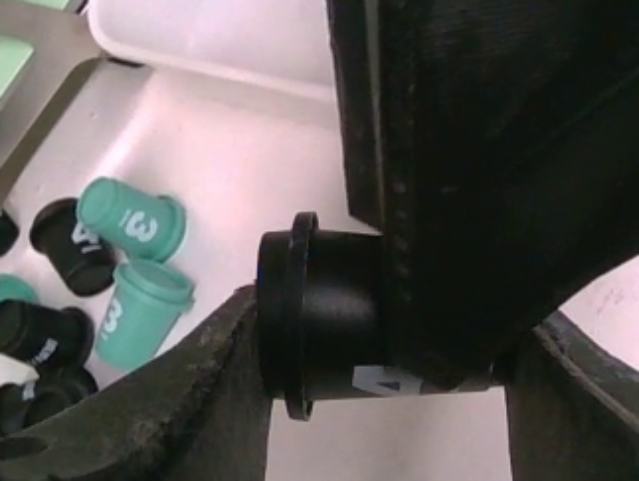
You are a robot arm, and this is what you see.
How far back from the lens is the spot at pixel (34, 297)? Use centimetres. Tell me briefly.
Approximately 40.7 cm.
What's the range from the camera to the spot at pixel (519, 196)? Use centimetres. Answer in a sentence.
The depth is 10.0 cm.
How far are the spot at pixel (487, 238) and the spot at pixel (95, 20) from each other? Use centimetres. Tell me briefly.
Around 30.2 cm.
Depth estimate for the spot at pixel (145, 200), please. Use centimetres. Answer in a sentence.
I'd say 35.9 cm.
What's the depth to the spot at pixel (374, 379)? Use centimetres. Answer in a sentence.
I'd say 12.9 cm.
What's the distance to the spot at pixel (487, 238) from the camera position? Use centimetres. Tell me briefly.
About 10.3 cm from the camera.
